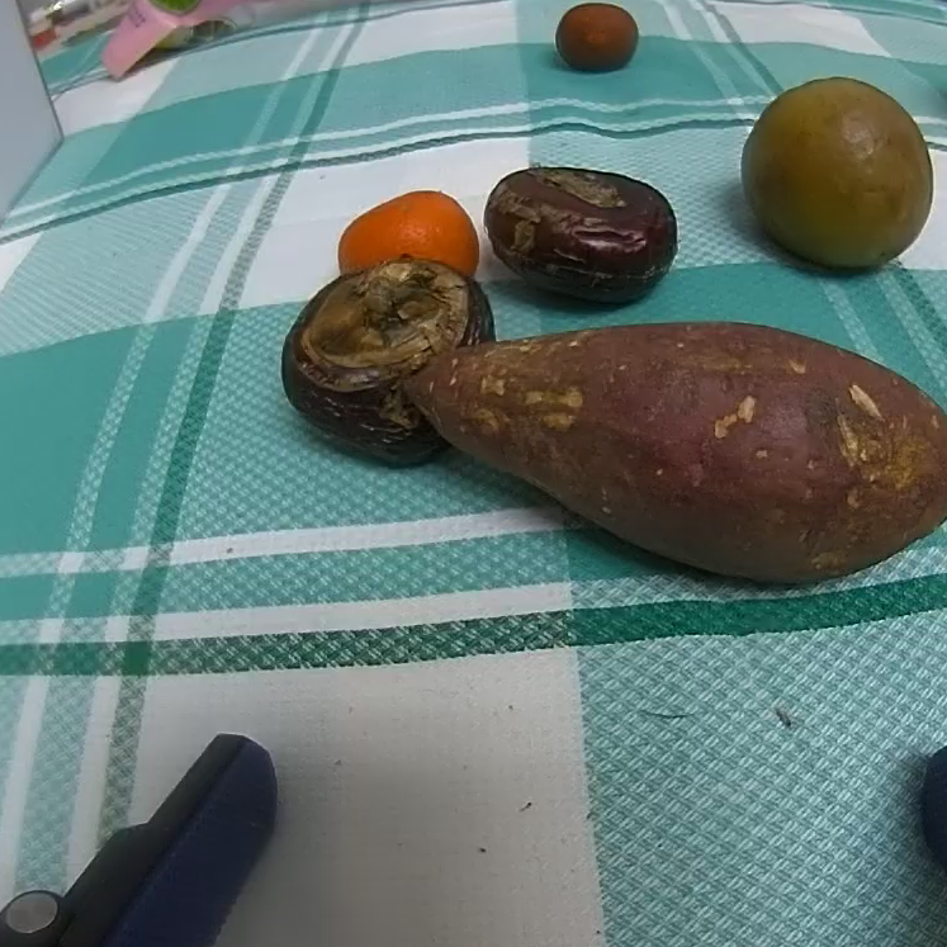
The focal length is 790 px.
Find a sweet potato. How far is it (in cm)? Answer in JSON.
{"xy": [705, 448], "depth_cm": 10.8}
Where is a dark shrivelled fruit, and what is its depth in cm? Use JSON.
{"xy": [382, 365], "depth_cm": 13.4}
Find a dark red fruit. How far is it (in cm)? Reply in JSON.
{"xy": [581, 235], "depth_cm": 15.9}
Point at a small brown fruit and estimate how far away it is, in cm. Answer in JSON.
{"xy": [597, 36], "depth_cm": 25.1}
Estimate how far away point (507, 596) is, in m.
0.13
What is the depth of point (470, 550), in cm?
13.6
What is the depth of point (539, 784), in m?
0.11
